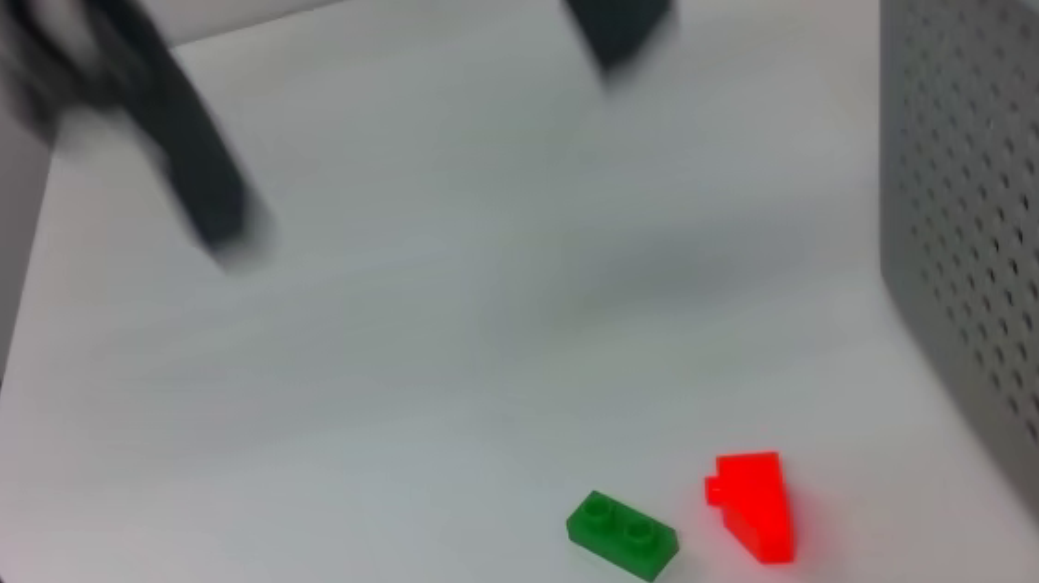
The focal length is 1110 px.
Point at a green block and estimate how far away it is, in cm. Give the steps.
Pixel: (621, 532)
Endpoints: (574, 510), (670, 560)
Apparent span = sqrt((670 - 574)**2 + (560 - 510)**2) = 108 px
Actual span ~ 3.3 cm
Depth = focal length * actual span / apparent span = 1110 * 3.3 / 108 = 33.9 cm
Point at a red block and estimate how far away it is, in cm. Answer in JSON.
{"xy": [759, 510], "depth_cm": 33.0}
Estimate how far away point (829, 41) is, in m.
0.55
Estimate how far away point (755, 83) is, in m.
0.54
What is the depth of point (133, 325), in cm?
49.4
